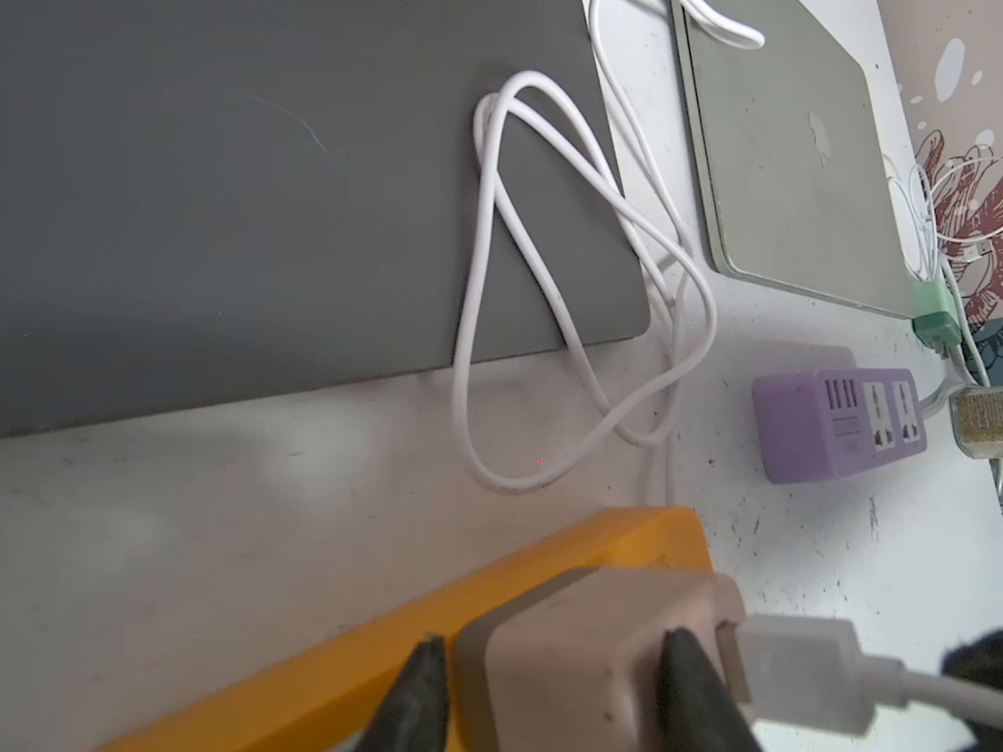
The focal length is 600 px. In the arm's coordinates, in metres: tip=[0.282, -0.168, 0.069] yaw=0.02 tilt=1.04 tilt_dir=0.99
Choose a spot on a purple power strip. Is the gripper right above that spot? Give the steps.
Purple power strip: at (840, 417)
Going straight down, the gripper lands at: (544, 660)
Gap right in the image ≈ 0.221 m
Gap up in the image ≈ 0.067 m
Image right, in the arm's axes = (cos(yaw), sin(yaw)) = (cos(0.02), sin(0.02)) = (1.000, 0.020)
Image up, in the arm's axes = (-sin(yaw), cos(yaw)) = (-0.020, 1.000)
Move = gap right * image right + gap up * image up = 0.221 * (1.000, 0.020) + 0.067 * (-0.020, 1.000) = (0.220, 0.071) m
Goal = tip + move = (0.282, -0.168) + (0.220, 0.071) = (0.502, -0.097) m
Distance to move = sqrt(0.220^2 + 0.071^2) = 0.231 m
Lined up (within 0.02 m)? 0.231 >= 0.02, so no
